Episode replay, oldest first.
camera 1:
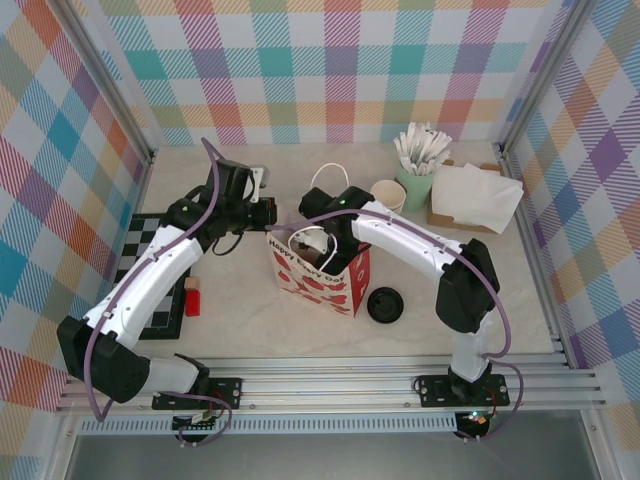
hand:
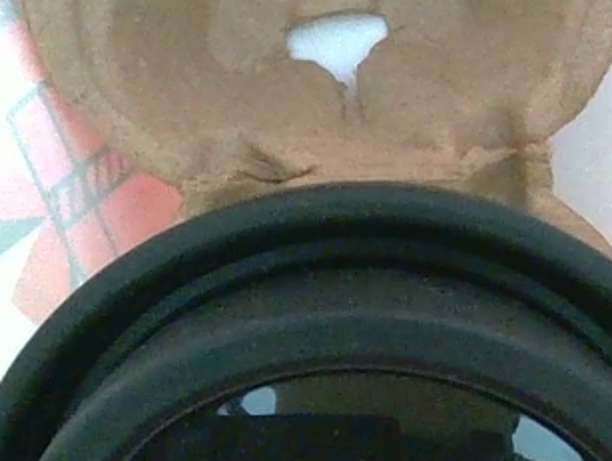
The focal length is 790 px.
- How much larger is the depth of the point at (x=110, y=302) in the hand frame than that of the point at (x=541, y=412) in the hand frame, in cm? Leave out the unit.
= 2.3
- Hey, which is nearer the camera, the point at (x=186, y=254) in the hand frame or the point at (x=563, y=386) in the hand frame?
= point at (x=563, y=386) in the hand frame
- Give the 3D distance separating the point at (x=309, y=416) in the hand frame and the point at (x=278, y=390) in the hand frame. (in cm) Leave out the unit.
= 0.4
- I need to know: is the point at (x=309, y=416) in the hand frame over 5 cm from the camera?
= Yes.
